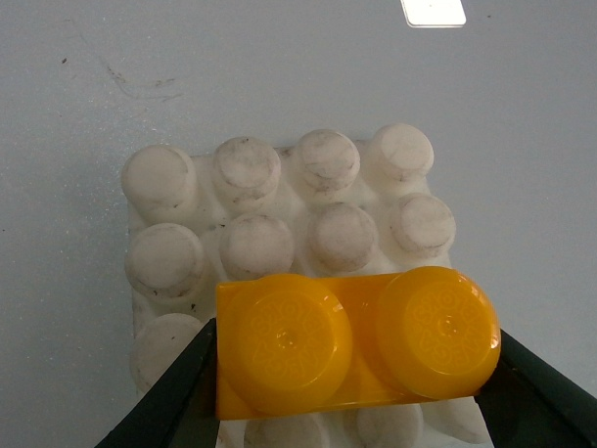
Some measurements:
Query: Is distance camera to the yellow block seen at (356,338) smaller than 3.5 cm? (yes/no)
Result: no
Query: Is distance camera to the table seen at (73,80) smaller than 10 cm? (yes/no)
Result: no
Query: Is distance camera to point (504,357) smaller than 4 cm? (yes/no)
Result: no
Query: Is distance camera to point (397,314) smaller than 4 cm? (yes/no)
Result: no
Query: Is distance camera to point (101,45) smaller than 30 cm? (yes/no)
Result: yes
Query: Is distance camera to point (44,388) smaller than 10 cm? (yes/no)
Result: no
